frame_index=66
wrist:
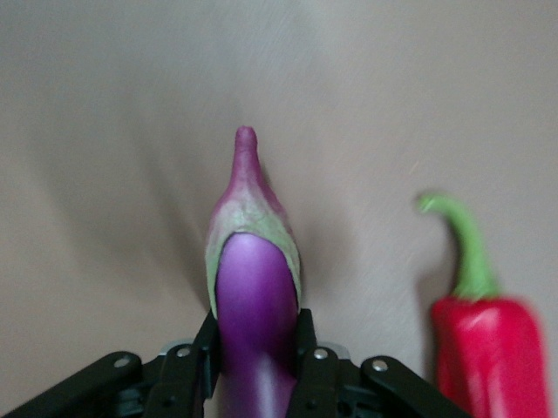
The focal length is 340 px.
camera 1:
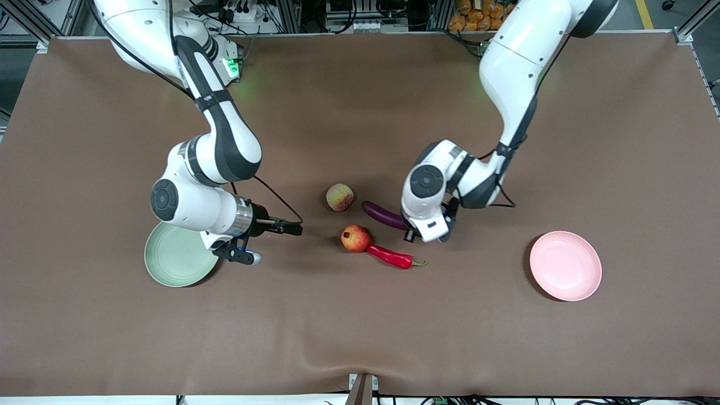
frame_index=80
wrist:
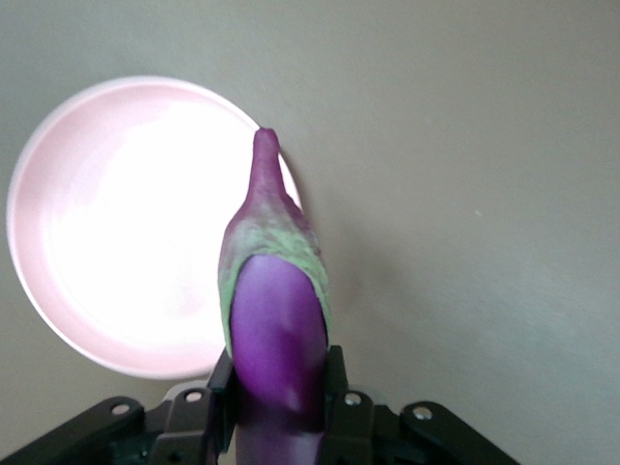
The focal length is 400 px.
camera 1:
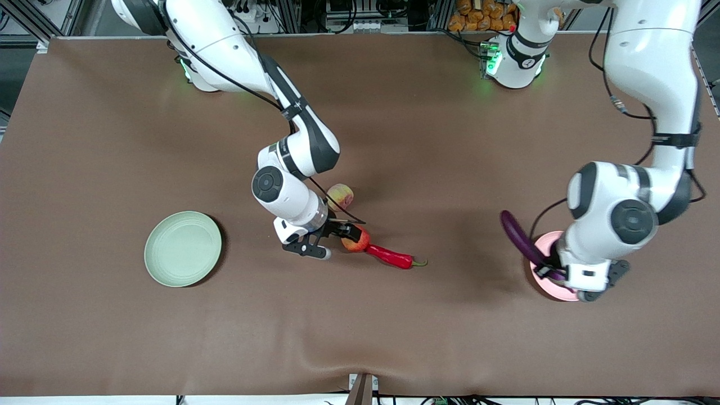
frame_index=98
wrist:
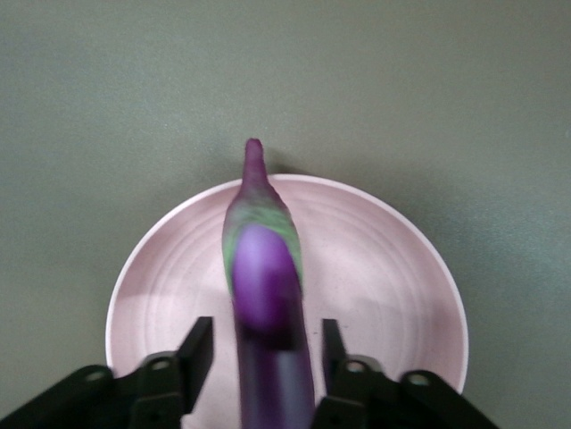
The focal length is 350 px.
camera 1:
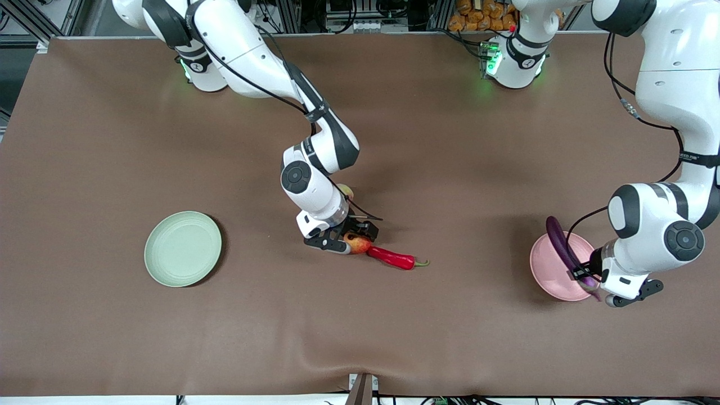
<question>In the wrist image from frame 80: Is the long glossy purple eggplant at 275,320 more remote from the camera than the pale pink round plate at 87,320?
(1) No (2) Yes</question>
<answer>1</answer>
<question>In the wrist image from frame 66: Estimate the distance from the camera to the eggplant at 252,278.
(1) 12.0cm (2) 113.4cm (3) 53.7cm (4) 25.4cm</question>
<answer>1</answer>
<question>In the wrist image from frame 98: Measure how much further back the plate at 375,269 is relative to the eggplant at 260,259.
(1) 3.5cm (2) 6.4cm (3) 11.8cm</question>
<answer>2</answer>
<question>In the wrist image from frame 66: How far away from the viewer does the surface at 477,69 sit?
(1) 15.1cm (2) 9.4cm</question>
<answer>1</answer>
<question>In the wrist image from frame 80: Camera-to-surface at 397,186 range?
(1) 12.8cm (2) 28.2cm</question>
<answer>2</answer>
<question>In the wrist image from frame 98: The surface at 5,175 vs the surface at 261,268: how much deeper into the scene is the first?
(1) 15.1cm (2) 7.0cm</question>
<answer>2</answer>
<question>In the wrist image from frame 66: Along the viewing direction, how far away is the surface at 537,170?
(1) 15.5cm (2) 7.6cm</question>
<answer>1</answer>
